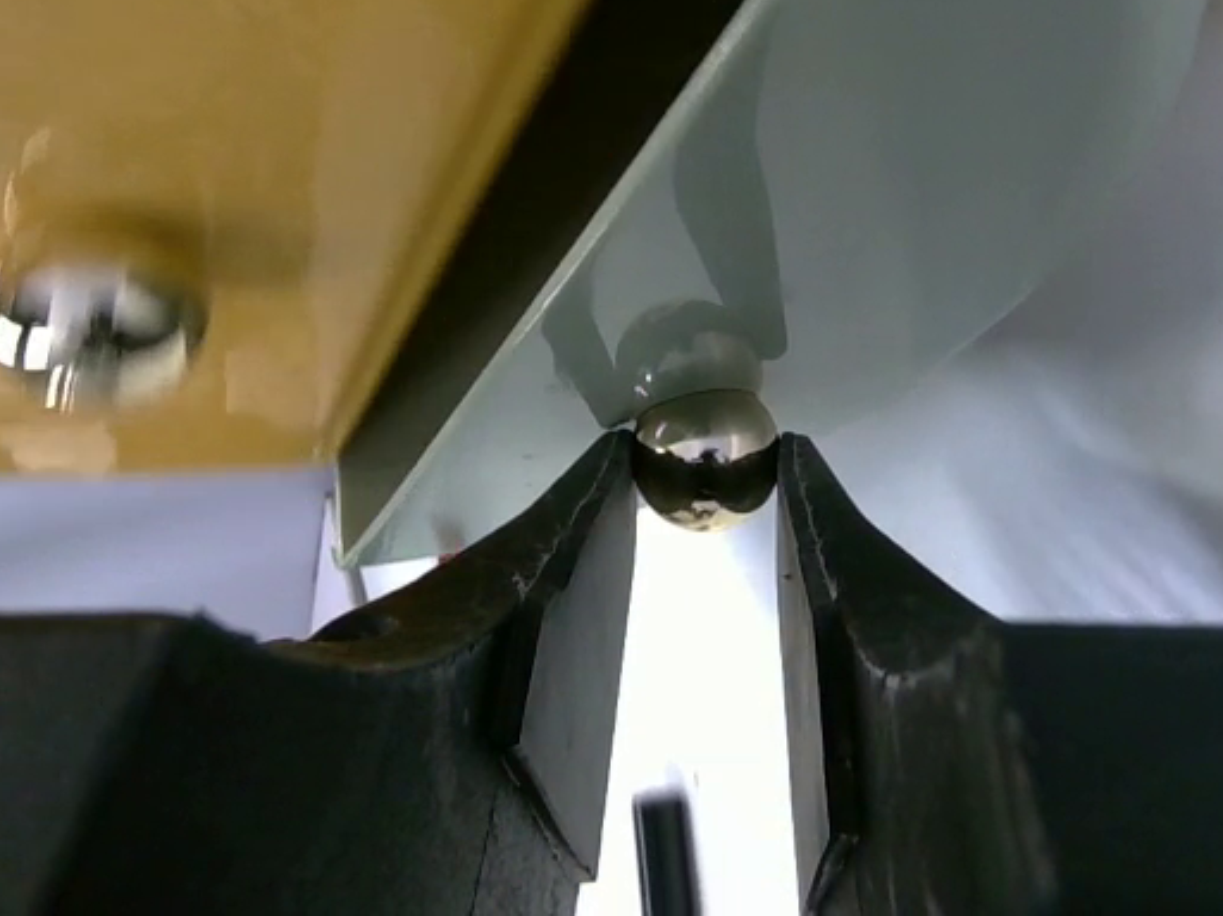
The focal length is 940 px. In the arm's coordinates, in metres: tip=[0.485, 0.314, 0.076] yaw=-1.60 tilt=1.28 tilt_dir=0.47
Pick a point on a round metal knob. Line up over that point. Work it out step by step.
Round metal knob: at (94, 332)
Where the gripper would land: (947, 458)
Gap right in the picture ~ 0.005 m (measured parallel to the ground, though from here the point appears left of the landing spot)
Gap up in the picture ~ 0.013 m
Picture right, in the arm's axes = (cos(yaw), sin(yaw)) = (cos(-1.60), sin(-1.60)) = (-0.029, -1.000)
Picture up, in the arm's axes = (-sin(yaw), cos(yaw)) = (1.000, -0.029)
Move = gap right * picture right + gap up * picture up = 0.005 * (-0.029, -1.000) + 0.013 * (1.000, -0.029) = (0.013, -0.005) m
Goal = tip + move = (0.485, 0.314) + (0.013, -0.005) = (0.498, 0.309) m
Distance to move = sqrt(0.013**2 + (-0.005)**2) = 0.014 m
Lined up to begin with (within 0.02 m)? 0.014 < 0.02, so yes
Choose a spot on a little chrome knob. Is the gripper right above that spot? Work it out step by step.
Little chrome knob: at (704, 461)
Where the gripper would land: (947, 458)
Gap right in the picture ~ 0.012 m (measured parallel to the ground, though from here the point appears left of the landing spot)
Gap up in the picture ~ -0.001 m
Picture right, in the arm's axes = (cos(yaw), sin(yaw)) = (cos(-1.60), sin(-1.60)) = (-0.029, -1.000)
Picture up, in the arm's axes = (-sin(yaw), cos(yaw)) = (1.000, -0.029)
Move = gap right * picture right + gap up * picture up = 0.012 * (-0.029, -1.000) + (-0.001) * (1.000, -0.029) = (-0.001, -0.012) m
Goal = tip + move = (0.485, 0.314) + (-0.001, -0.012) = (0.484, 0.302) m
Distance to move = sqrt((-0.001)**2 + (-0.012)**2) = 0.012 m
Lined up (within 0.02 m)? 0.012 < 0.02, so yes
